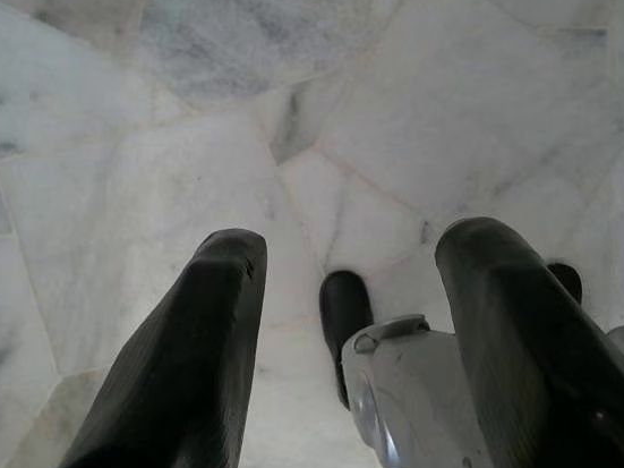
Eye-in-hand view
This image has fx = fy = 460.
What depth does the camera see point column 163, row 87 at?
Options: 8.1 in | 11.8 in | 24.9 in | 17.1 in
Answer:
24.9 in
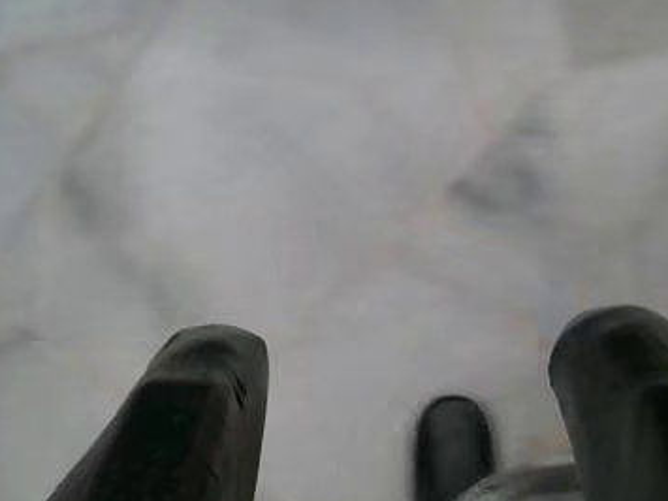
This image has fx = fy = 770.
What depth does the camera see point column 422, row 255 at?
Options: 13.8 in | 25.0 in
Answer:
25.0 in
